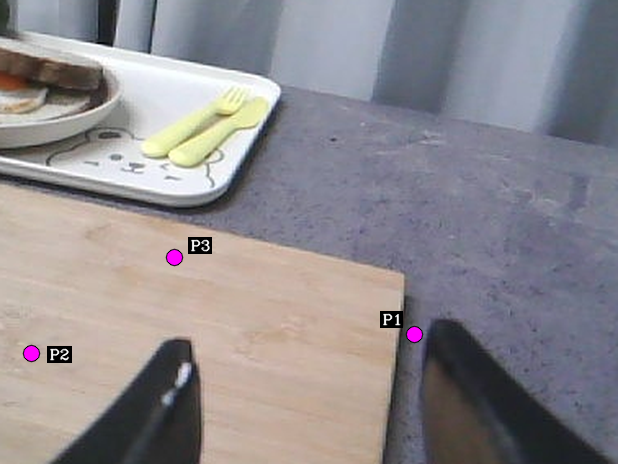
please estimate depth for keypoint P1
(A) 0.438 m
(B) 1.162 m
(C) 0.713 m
(A) 0.438 m
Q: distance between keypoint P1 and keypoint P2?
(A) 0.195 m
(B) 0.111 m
(A) 0.195 m
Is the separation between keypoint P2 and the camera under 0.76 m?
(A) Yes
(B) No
(A) Yes
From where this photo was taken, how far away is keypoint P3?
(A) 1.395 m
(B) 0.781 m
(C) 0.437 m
(C) 0.437 m
